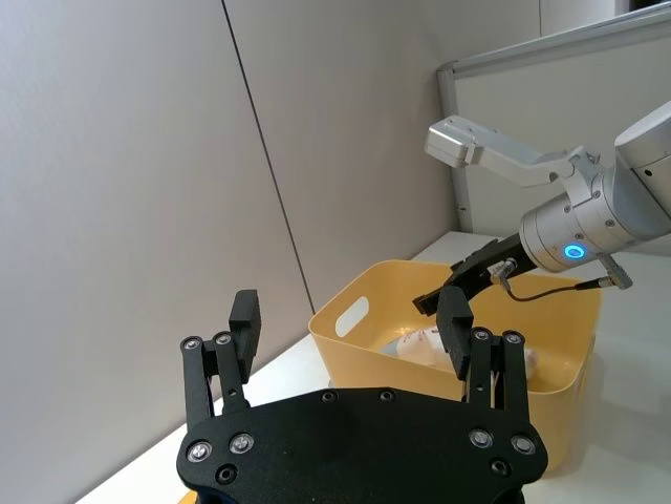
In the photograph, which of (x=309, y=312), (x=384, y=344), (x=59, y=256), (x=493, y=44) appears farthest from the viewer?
(x=493, y=44)

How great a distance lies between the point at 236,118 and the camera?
0.588 metres

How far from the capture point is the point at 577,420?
46.3 cm

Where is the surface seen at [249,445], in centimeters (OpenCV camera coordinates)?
(-2.2, 5.0, 10.6)

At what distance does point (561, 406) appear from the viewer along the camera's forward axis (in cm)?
35.9

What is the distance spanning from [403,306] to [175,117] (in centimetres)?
42.3

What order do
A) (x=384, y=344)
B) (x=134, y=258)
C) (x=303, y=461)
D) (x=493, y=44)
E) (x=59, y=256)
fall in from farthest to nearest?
(x=493, y=44) → (x=384, y=344) → (x=134, y=258) → (x=59, y=256) → (x=303, y=461)

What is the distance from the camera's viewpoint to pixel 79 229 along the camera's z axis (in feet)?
1.491

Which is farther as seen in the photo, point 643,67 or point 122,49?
point 643,67

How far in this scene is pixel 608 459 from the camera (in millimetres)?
419

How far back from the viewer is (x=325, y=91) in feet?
2.291

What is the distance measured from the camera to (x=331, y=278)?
0.788m

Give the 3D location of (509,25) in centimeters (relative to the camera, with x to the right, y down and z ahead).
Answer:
(47.6, -61.9, 111.3)

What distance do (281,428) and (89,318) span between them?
452 millimetres

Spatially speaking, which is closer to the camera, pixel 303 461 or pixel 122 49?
pixel 303 461

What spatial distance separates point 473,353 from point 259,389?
1.743 feet

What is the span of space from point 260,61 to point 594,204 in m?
0.495

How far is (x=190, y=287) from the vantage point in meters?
0.568

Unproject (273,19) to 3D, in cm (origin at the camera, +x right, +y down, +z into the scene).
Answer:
(-9.0, -34.4, 60.4)

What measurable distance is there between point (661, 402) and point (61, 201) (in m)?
0.711

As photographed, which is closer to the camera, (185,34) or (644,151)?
(644,151)

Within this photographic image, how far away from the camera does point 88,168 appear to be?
45.6cm

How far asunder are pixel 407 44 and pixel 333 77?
23.0 centimetres
